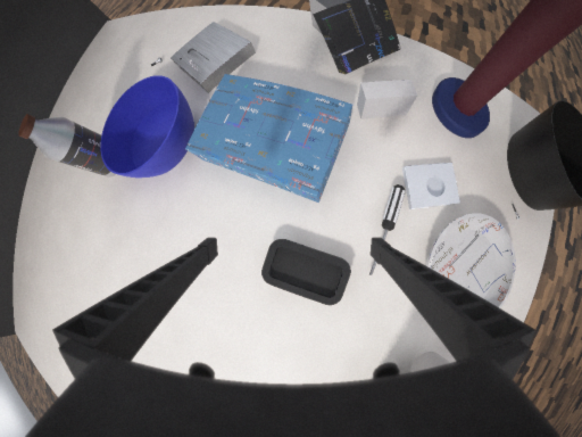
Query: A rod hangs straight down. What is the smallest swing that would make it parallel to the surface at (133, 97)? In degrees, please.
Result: 6
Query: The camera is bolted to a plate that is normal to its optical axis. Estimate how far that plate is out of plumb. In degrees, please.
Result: 80
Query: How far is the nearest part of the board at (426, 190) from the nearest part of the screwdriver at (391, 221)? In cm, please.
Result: 0.4
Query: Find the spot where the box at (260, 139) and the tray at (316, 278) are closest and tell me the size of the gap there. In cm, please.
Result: 5.2
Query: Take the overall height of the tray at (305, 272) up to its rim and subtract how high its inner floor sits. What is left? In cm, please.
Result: 0.8
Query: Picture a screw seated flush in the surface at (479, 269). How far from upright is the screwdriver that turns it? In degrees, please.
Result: 0
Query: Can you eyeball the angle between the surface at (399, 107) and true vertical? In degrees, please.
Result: 0
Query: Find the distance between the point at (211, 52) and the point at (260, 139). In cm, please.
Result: 19.4
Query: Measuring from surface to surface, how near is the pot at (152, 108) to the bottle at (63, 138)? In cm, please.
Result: 0.9
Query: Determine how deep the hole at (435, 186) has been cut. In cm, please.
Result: 0.8
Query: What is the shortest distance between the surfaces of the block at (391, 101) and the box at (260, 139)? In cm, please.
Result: 1.6
